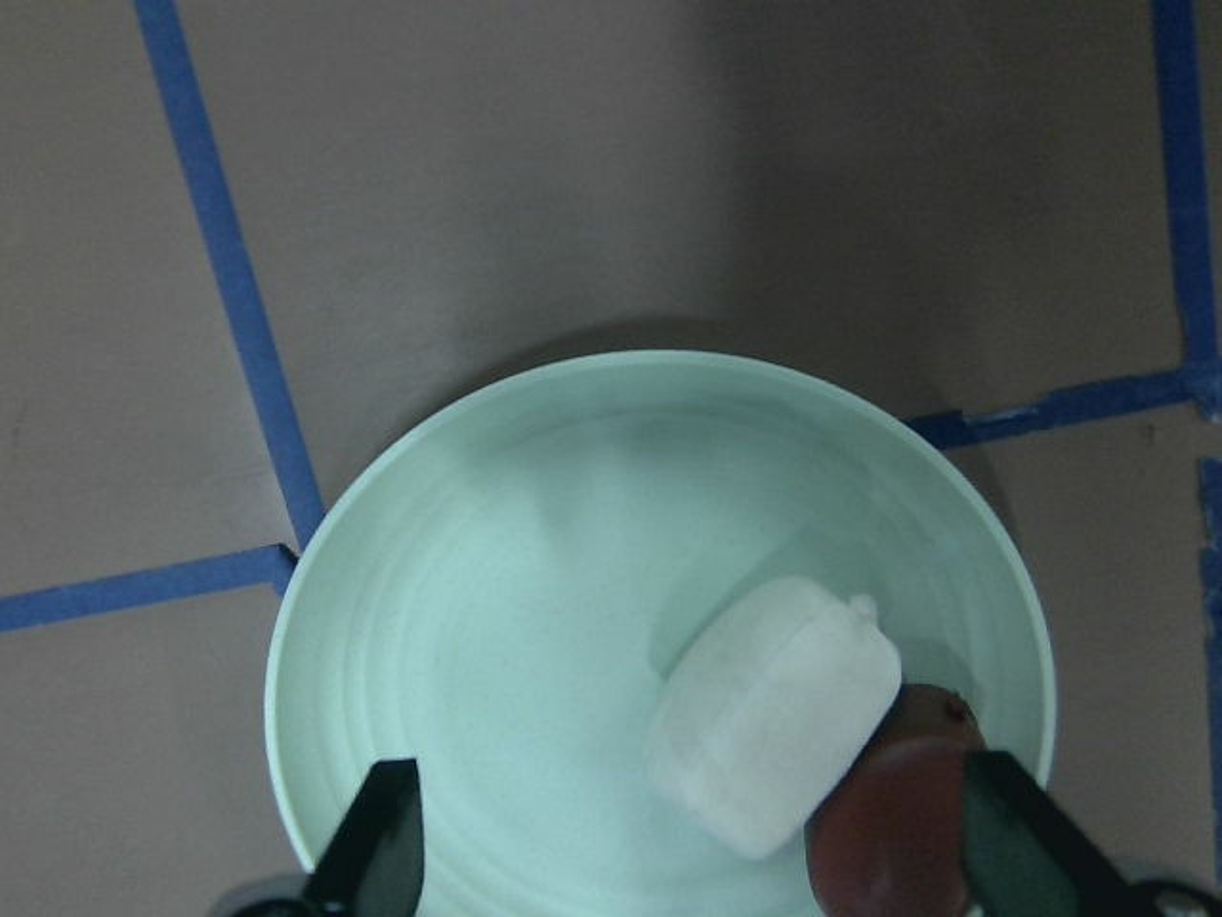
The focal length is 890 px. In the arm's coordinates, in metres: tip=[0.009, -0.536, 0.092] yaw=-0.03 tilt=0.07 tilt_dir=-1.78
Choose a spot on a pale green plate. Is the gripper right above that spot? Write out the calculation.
Pale green plate: pixel (499, 597)
Where the gripper would land: (667, 618)
Offset right in the image: about -0.045 m
Offset up in the image: about 0.008 m
Image right, in the arm's axes = (cos(yaw), sin(yaw)) = (cos(-0.03), sin(-0.03)) = (1.000, -0.030)
Image up, in the arm's axes = (-sin(yaw), cos(yaw)) = (0.030, 1.000)
Move = offset right * image right + offset up * image up = -0.045 * (1.000, -0.030) + 0.008 * (0.030, 1.000) = (-0.045, 0.009) m
Target = tip + move = (0.009, -0.536) + (-0.045, 0.009) = (-0.036, -0.527) m
Length of the move = sqrt((-0.045)^2 + 0.009^2) = 0.046 m
Lined up (within 0.02 m)? 0.046 >= 0.02, so no
